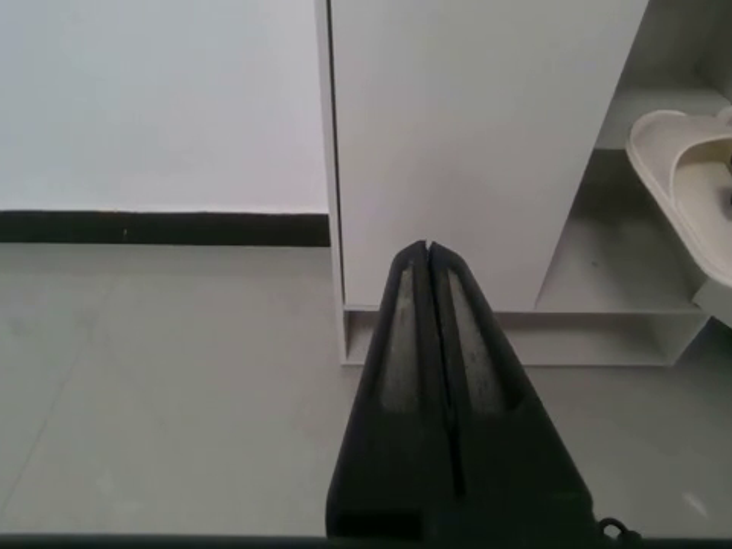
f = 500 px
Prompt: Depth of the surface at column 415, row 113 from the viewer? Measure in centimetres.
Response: 35.0

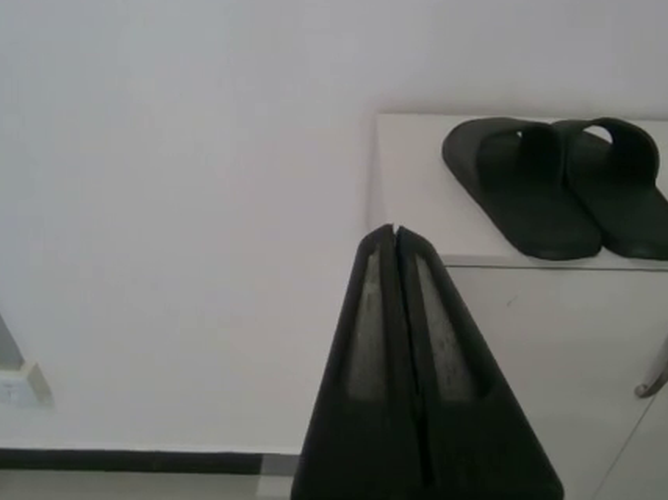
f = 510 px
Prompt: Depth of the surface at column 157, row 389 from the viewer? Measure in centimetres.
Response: 69.3

